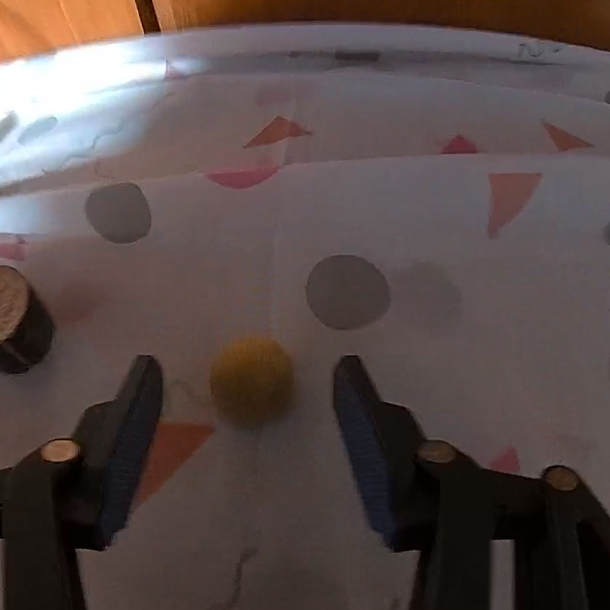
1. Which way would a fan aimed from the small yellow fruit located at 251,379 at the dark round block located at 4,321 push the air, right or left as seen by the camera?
Left.
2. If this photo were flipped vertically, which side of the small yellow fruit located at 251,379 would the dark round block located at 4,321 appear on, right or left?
Left.
